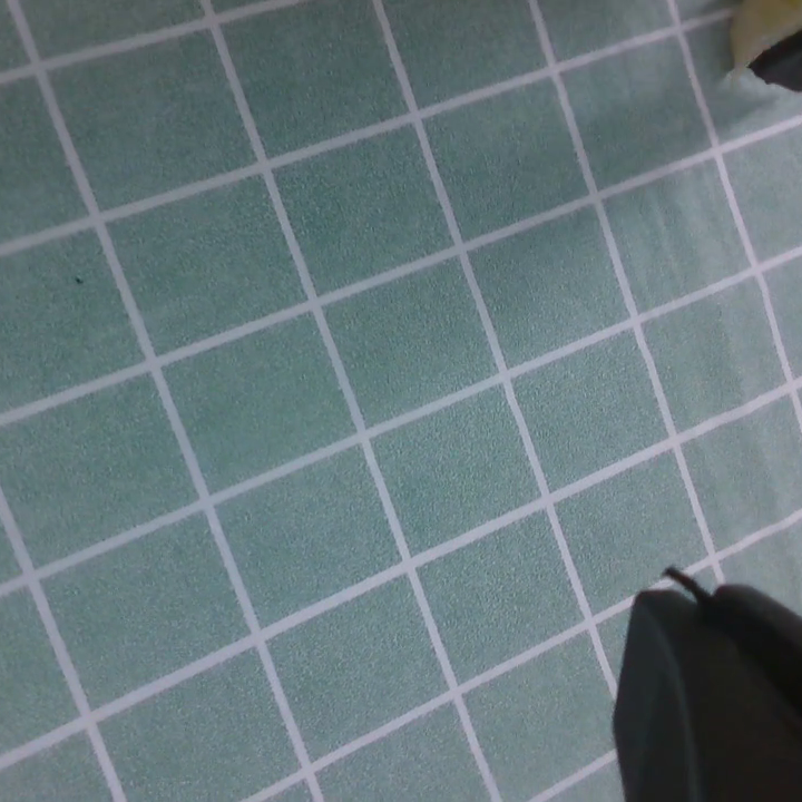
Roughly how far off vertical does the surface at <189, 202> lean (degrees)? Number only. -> 90
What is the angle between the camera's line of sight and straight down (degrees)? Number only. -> 23
